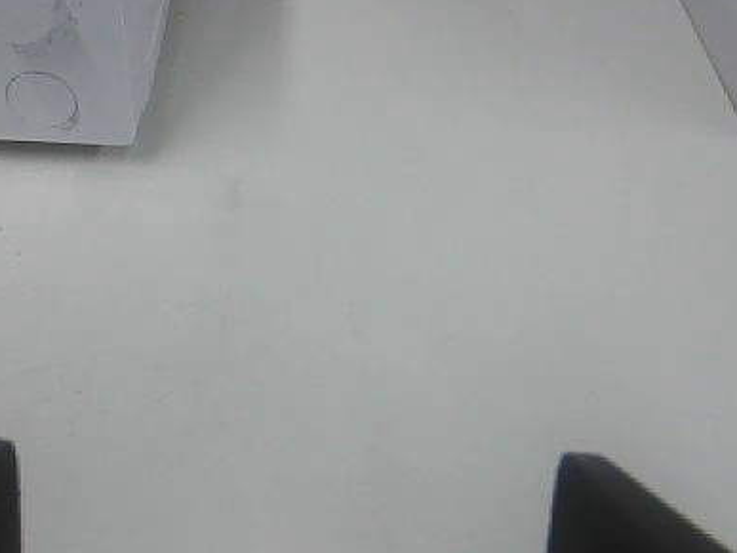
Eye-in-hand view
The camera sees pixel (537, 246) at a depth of 19.3 inches.
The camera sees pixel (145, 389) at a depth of 16.2 inches.
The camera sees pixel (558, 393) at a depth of 16.9 inches.
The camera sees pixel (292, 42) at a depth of 23.3 inches.
